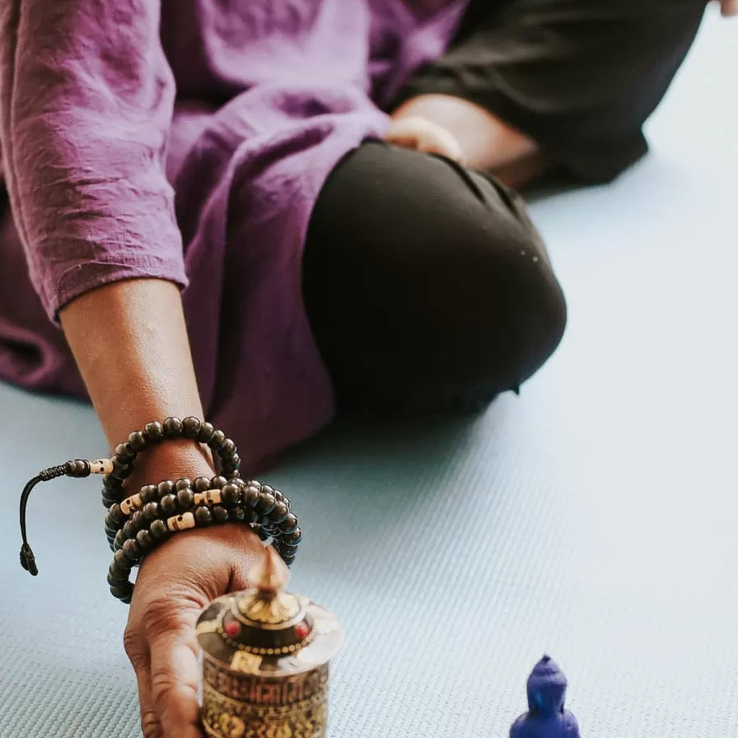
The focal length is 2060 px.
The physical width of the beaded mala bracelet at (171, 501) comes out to 7 centimeters.
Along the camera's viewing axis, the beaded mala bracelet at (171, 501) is 80 centimeters out.
